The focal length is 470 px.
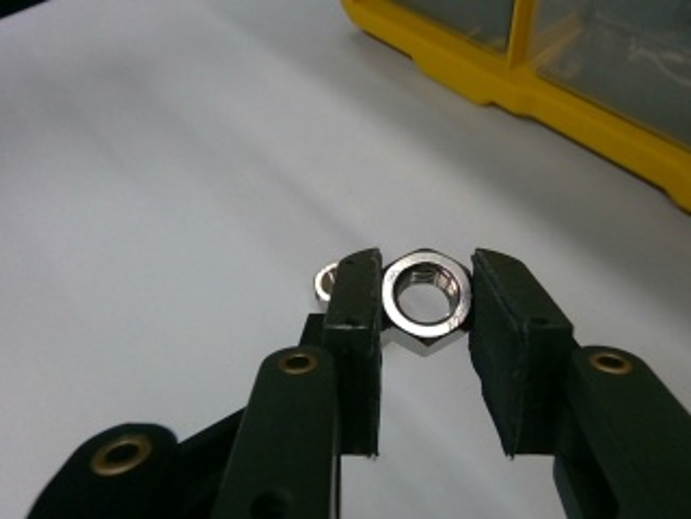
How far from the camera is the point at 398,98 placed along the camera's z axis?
0.911ft

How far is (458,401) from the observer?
172 mm

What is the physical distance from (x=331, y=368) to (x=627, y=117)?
0.21 metres

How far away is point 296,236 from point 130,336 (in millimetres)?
85

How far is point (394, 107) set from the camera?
0.27 metres

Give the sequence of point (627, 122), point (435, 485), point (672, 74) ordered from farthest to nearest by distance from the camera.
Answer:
point (627, 122) → point (672, 74) → point (435, 485)

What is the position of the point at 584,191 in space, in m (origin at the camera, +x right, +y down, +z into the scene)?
(0.116, -0.033, 0.217)

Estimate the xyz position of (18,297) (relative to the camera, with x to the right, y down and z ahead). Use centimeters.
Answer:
(-15.4, 1.8, 23.6)

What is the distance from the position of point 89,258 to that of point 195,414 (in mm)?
106

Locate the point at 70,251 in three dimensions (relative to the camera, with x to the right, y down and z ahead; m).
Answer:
(-0.137, -0.004, 0.248)

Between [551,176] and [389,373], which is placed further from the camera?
[551,176]

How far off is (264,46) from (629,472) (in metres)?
0.34

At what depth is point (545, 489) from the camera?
0.15m

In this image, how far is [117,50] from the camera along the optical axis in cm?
35.7

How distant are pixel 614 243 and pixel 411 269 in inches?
5.49

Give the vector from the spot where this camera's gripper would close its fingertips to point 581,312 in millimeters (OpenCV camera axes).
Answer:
(77, 15, 72)

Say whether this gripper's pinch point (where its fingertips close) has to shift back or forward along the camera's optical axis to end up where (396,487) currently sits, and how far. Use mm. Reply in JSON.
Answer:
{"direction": "forward", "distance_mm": 49}

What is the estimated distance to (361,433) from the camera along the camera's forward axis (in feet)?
0.25

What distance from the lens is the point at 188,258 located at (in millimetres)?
233

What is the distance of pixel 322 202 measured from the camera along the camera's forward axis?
0.787ft

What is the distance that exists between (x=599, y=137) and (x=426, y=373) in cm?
14.0

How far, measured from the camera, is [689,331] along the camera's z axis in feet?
0.56

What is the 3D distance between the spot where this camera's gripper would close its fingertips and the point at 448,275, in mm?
7

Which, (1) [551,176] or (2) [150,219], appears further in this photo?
(2) [150,219]

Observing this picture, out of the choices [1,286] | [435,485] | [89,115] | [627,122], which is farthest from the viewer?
[89,115]

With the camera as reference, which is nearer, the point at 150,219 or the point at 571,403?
the point at 571,403

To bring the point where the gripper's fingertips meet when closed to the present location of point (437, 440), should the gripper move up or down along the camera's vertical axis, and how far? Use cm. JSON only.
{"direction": "down", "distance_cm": 5.8}
